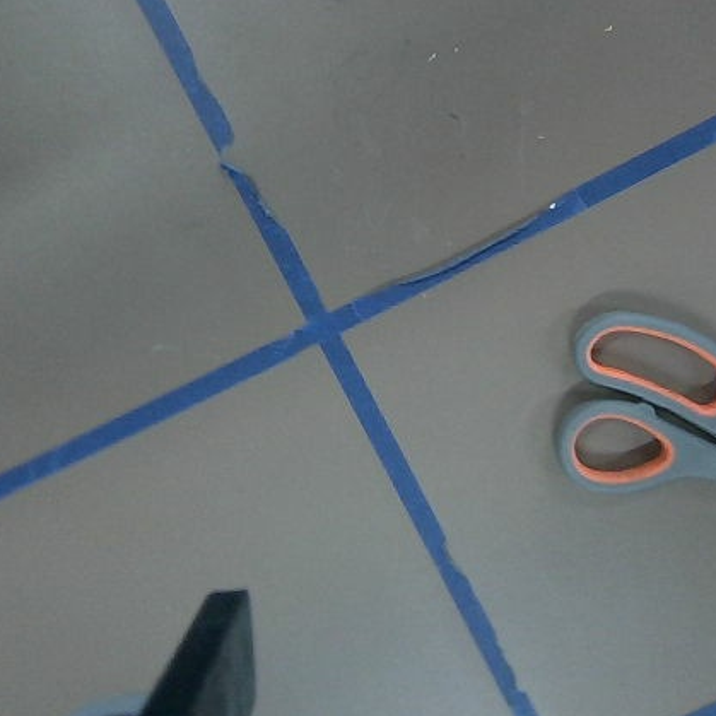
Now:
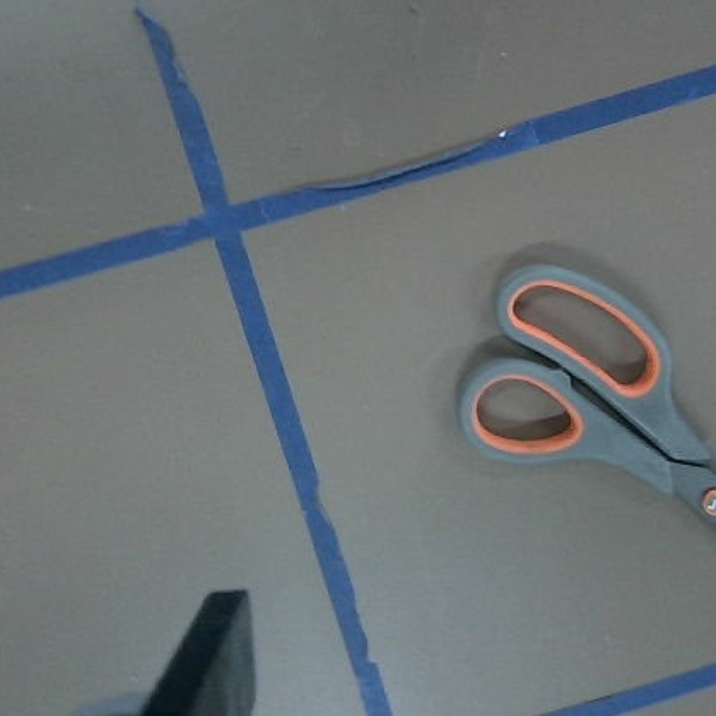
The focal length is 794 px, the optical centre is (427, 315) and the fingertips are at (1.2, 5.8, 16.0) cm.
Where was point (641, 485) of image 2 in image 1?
out of view
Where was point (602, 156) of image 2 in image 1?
[645, 207]
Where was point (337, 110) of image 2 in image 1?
[405, 214]
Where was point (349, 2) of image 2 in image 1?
[398, 120]
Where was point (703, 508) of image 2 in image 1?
out of view
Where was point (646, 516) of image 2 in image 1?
out of view
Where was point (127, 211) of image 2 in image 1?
[241, 334]
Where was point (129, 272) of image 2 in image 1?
[251, 385]
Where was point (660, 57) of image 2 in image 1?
[680, 110]
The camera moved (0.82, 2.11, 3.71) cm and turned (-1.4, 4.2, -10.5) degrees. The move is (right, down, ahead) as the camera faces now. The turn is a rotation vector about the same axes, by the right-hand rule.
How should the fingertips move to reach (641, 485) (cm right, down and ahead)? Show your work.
Match in image 1: out of view, so can't triangulate
Depth ≈ 31.6 cm
Right of the camera = (x - centre x) · depth / focal length = (641 - 427) · 31.6 / 794 = 8.5 cm
Down from the camera = (y - centre y) · depth / focal length = (485 - 315) · 31.6 / 794 = 6.8 cm
From the fingertips = (right, down, depth) - fingertips = (8.5, 6.8, 31.6) - (1.2, 5.8, 16.0) = (7.3, 1.0, 15.6) cm
Between the fingers? no
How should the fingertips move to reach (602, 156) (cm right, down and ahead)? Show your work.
Match in image 1: (645, 207)
Lens distortion: small
With the camera's turn undone = (645, 207) rotated by (1.4, -4.2, 10.5) degrees = (602, 225)
Disparity in y = 225 - 156 = 69 px
Pixels from centre = 225 - 315 = -90 px
Depth = (focal length · move down - pixels from centre · move ahead) / disparity = (794 · 2.11 - (-90) · 3.71) / 69 = (1675.34 - (-333.9)) / 69 = 2009.24 / 69 = 29.1 cm
Right of the camera = (x - centre x) · depth / focal length = (602 - 427) · 29.1 / 794 = 6.4 cm
Down from the camera = (y - centre y) · depth / focal length = (156 - 315) · 29.1 / 794 = -5.8 cm
From the fingertips = (right, down, depth) - fingertips = (6.4, -5.8, 29.1) - (1.2, 5.8, 16.0) = (5.2, -11.6, 13.1) cm
Between the fingers? no
